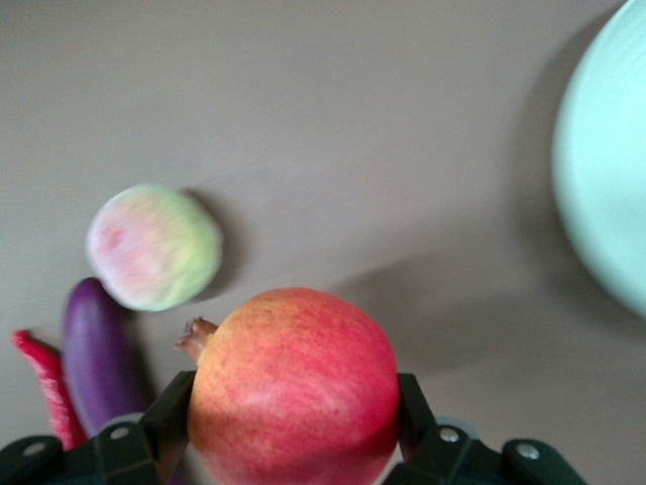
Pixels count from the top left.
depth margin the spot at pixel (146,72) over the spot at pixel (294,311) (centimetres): 14.3
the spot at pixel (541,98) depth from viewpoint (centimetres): 25.0
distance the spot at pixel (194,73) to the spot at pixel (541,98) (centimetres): 23.5
